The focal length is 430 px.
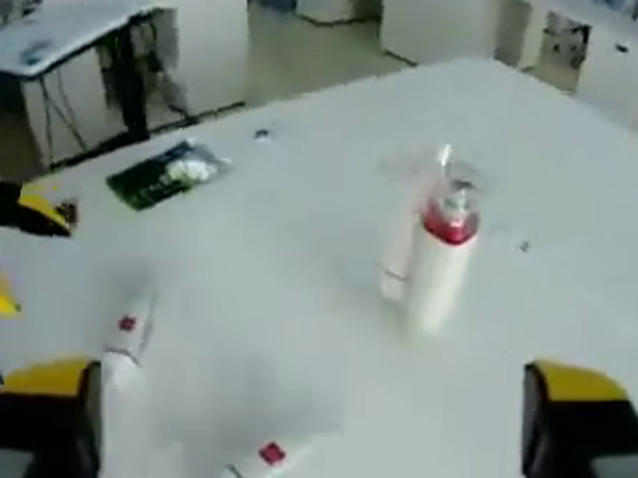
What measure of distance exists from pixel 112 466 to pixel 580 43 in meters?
4.37

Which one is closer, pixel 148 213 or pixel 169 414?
pixel 169 414

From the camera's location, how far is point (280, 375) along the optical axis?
0.35 metres

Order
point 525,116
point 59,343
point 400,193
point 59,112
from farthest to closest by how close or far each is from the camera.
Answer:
1. point 59,112
2. point 525,116
3. point 400,193
4. point 59,343

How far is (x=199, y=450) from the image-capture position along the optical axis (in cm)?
29.7

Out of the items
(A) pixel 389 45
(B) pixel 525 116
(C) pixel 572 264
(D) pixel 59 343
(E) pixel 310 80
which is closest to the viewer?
(D) pixel 59 343

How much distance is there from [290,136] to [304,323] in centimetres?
34.3

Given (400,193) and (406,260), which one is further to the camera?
(400,193)

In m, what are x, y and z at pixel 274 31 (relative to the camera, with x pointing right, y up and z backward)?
(-0.394, 1.836, -3.445)

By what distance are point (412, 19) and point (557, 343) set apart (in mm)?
2928

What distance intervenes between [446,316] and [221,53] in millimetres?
2035

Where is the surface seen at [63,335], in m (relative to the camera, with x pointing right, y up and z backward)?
(-0.249, -0.104, -0.359)

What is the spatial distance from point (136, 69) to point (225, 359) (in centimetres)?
71.7

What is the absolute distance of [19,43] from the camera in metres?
0.50

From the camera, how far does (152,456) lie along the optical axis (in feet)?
0.94

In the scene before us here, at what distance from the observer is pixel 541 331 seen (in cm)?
38.4

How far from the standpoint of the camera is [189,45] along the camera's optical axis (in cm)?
190.1

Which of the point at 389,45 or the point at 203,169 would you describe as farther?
the point at 389,45

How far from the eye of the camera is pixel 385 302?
415mm

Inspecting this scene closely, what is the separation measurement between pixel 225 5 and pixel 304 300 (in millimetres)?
1944

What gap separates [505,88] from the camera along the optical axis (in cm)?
83.6

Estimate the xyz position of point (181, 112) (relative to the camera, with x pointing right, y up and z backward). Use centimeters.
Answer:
(-75.6, 68.1, -216.9)

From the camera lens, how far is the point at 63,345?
0.35 m
